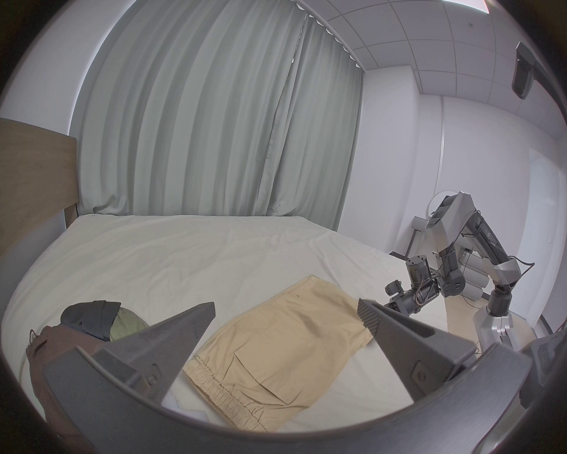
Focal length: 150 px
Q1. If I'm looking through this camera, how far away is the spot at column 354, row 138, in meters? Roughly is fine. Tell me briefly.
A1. Looking through the camera, the spot at column 354, row 138 is about 1.88 m away.

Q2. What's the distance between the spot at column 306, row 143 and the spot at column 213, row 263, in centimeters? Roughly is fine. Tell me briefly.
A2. The spot at column 306, row 143 and the spot at column 213, row 263 are 147 cm apart.

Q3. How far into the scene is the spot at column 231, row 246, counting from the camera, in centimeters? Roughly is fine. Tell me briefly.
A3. The spot at column 231, row 246 is at a depth of 69 cm.

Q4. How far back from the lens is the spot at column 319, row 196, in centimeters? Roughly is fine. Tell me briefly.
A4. The depth of the spot at column 319, row 196 is 187 cm.

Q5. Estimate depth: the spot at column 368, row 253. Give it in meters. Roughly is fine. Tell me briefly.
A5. In camera coordinates, the spot at column 368, row 253 has a depth of 0.97 m.

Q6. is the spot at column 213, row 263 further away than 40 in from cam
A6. Nope.

